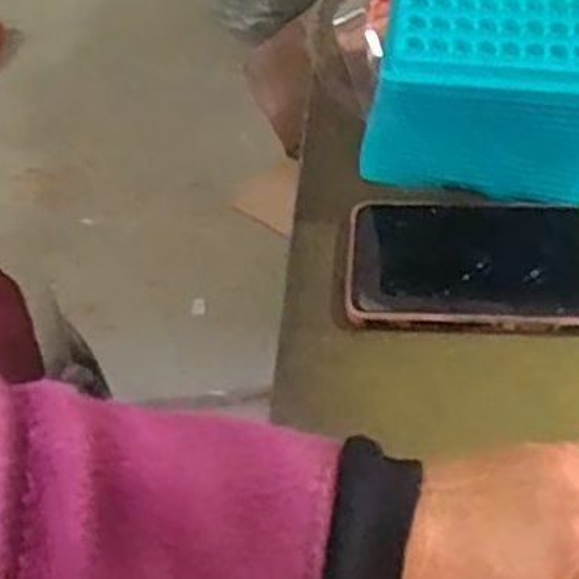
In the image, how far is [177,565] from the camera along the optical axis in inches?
12.41

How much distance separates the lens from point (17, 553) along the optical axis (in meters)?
0.323

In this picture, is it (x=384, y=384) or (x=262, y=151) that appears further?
(x=262, y=151)

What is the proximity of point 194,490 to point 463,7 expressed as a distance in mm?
267

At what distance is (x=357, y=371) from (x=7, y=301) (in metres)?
0.477

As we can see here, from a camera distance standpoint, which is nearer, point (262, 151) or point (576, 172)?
point (576, 172)

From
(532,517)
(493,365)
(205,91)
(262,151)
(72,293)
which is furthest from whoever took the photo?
(205,91)

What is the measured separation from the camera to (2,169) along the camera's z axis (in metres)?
1.526

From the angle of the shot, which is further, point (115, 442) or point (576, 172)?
point (576, 172)

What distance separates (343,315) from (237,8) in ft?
4.105

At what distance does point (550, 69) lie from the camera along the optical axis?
1.379 ft

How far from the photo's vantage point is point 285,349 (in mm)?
457

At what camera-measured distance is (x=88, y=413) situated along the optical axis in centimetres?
34.5

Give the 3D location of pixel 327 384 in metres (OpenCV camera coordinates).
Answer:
(0.019, 0.047, 0.453)

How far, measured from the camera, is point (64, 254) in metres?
1.381

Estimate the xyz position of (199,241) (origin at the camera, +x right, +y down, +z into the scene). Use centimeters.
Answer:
(-13.3, -7.2, 137.1)

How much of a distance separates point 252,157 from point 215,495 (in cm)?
121.7

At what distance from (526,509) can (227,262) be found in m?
1.049

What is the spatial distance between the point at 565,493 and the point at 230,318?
1032 millimetres

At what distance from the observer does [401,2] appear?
0.446 meters

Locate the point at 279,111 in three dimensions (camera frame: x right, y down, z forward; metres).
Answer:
(-0.013, -0.244, 1.247)

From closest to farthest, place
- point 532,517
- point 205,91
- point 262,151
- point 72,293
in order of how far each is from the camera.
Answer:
point 532,517
point 72,293
point 262,151
point 205,91

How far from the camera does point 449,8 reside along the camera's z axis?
442 mm
